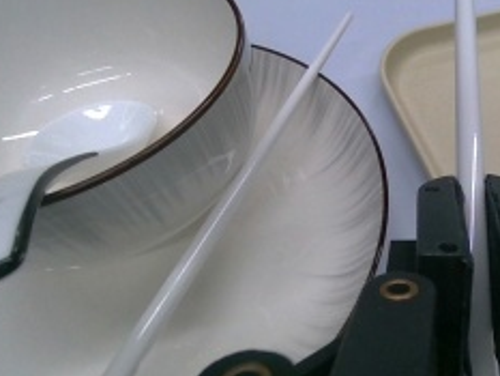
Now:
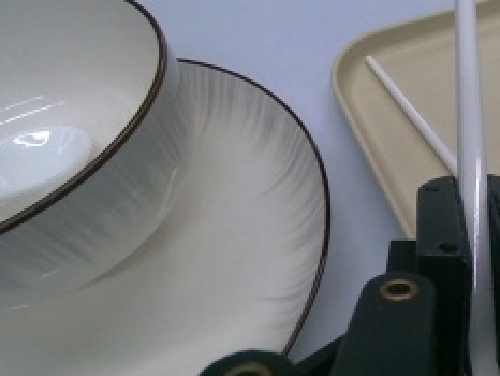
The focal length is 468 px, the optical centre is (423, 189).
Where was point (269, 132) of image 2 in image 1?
[321, 116]
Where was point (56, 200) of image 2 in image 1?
[147, 158]
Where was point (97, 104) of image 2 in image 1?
[162, 77]
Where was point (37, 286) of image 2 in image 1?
[114, 243]
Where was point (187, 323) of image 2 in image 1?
[240, 294]
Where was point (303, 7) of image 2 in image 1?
[352, 1]
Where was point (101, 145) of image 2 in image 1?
[163, 117]
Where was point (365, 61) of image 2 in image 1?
[413, 56]
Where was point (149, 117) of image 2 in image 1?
[230, 87]
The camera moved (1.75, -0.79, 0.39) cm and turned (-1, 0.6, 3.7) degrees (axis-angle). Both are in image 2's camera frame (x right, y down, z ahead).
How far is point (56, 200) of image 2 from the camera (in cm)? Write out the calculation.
Same point in image 1: (147, 158)
Lens distortion: small
Without the rotation = (147, 158) rotated by (1, -0.6, -3.7) degrees = (138, 168)
Shift in x = 138 − 56 = 82 px
Pixels from centre = 138 − 423 = -285 px
Depth = (focal length × move right − pixels from centre × move ahead) / shift = (468 × 1.75 − (-285) × 0.39) / 82 = (819 − (-111.15)) / 82 = 930.15 / 82 = 11.3 cm
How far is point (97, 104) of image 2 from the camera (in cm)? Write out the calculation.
Same point in image 1: (162, 77)
Lens distortion: small
Without the rotation = (162, 77) rotated by (1, -0.6, -3.7) degrees = (147, 85)
Shift in x = 147 − 97 = 50 px
Pixels from centre = 147 − 423 = -276 px
Depth = (focal length × move right − pixels from centre × move ahead) / shift = (468 × 1.75 − (-276) × 0.39) / 50 = (819 − (-107.64)) / 50 = 926.64 / 50 = 18.5 cm
